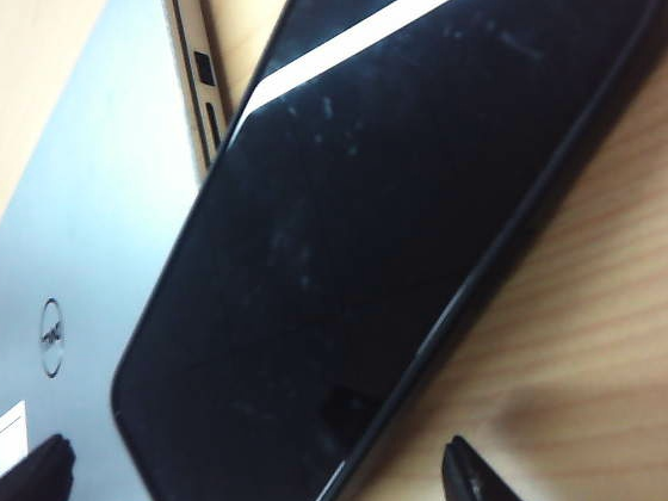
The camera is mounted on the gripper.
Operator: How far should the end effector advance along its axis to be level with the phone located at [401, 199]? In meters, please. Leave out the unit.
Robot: 0.033
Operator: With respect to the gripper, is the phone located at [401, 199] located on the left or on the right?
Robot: right
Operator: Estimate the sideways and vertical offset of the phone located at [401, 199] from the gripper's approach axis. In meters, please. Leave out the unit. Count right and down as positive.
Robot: [0.026, -0.034]
